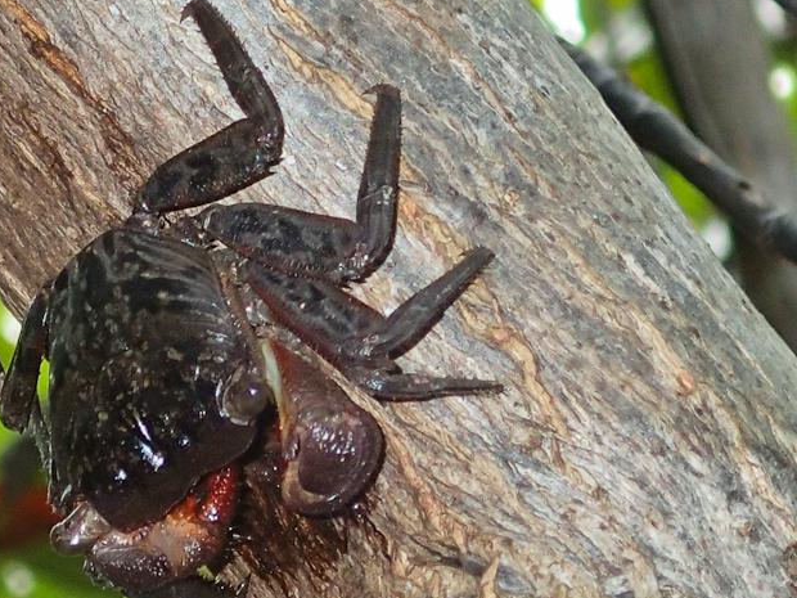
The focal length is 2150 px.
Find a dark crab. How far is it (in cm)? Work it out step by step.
Location: (211, 359)
Opposite edges: (88, 570), (376, 86)
Size in pixels = sqrt((376 - 88)**2 + (570 - 86)**2) = 563 px
Actual size ~ 6.6 cm
Distance from the camera = focal length * actual size / size in pixels = 2150 * 6.6 / 563 = 25.2 cm
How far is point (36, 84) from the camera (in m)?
0.232
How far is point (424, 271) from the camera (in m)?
0.226
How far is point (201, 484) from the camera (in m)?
0.254
